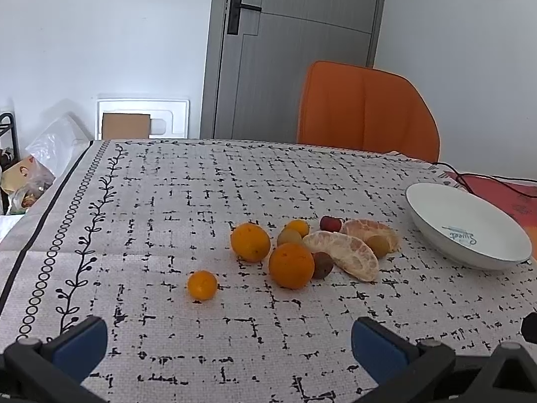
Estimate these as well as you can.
Operator: Before I do anything, I need to know how wide the small mandarin is. Report lengths in m.
Robot: 0.027 m
Operator: Can you tell me whether the small mandarin or the orange chair is closer to the camera?
Robot: the small mandarin
Operator: what's the real distance the empty white bowl located at x=468, y=226 to the orange chair located at x=367, y=109
Report lengths in m.
Robot: 0.601 m
Operator: What's the depth of the empty white bowl in this frame? Report lengths in m.
Robot: 0.484 m
